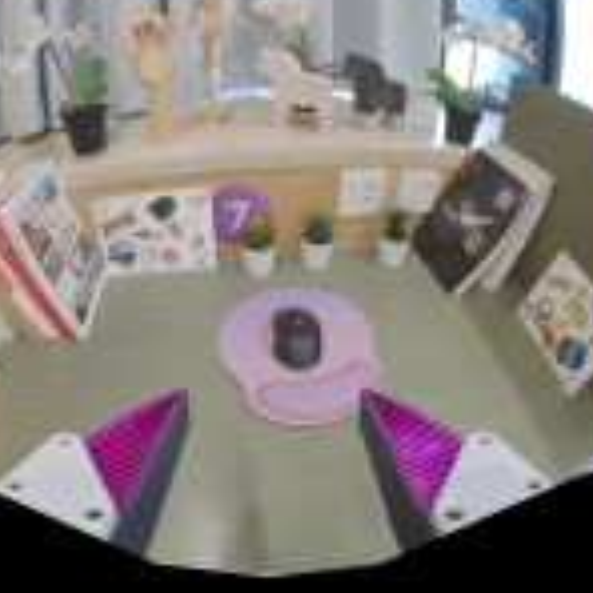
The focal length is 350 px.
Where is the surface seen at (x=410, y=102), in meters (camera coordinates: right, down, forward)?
(0.340, -0.544, 0.856)

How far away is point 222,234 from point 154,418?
0.514m

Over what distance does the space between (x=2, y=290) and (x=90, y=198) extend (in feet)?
0.729

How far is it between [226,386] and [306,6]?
666 millimetres

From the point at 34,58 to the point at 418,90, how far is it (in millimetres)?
1008

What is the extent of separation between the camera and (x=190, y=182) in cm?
53.4

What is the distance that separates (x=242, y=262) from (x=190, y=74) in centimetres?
47.8

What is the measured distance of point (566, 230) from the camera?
47.0cm

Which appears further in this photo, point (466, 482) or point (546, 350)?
point (546, 350)

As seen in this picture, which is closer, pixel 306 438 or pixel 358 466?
pixel 358 466

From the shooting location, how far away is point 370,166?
1.906 ft

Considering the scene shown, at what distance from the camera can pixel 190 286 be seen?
1.925ft

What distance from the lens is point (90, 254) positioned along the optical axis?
537 mm

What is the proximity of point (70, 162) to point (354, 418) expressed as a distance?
60.2cm

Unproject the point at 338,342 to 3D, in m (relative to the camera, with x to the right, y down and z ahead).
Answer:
(0.062, 0.068, 0.514)

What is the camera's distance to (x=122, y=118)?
2.190ft

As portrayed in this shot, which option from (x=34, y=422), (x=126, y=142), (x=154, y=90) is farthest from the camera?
(x=126, y=142)

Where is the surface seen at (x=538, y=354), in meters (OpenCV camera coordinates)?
(0.428, 0.114, 0.499)

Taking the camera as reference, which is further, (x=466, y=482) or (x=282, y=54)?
(x=282, y=54)

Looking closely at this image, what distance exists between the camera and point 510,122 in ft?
1.751

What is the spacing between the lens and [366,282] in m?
0.622

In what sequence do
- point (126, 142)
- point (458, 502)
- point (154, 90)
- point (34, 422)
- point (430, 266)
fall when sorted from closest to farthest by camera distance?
point (458, 502) → point (34, 422) → point (154, 90) → point (126, 142) → point (430, 266)

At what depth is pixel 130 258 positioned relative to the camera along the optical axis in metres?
0.580
